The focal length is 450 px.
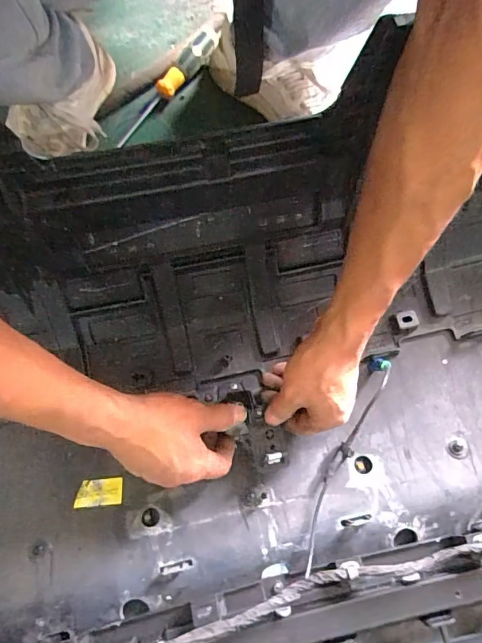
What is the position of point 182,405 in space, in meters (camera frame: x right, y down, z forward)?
(-0.050, 0.072, 0.380)

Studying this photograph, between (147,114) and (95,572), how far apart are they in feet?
1.818

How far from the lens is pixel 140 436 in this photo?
354mm

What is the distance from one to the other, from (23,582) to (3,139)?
0.381 metres

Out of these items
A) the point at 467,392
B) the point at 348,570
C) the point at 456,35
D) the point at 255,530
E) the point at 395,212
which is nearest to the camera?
the point at 456,35

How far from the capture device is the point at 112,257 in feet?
1.475

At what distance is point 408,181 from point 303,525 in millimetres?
326

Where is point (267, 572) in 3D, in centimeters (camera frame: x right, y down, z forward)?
(2.6, 24.3, 43.1)

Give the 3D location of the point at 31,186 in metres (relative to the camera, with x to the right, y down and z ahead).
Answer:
(-0.168, -0.108, 0.357)

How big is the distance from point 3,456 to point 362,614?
37.2 cm

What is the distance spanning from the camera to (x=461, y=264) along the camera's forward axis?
0.514 metres

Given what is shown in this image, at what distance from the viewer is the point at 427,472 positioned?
1.488 ft

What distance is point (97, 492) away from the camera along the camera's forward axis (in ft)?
1.469

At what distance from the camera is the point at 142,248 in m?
0.453

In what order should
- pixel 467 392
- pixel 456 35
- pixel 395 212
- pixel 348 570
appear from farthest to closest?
pixel 467 392 → pixel 348 570 → pixel 395 212 → pixel 456 35

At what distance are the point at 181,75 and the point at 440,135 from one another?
46.9cm

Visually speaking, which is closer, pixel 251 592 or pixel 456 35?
pixel 456 35

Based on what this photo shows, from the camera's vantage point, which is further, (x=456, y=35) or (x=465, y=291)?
(x=465, y=291)

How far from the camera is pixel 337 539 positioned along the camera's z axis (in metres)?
0.434

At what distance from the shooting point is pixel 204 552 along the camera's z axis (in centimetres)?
42.6

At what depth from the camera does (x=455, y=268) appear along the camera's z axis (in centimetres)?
51.3

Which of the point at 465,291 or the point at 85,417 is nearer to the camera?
the point at 85,417

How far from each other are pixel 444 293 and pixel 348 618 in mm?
345
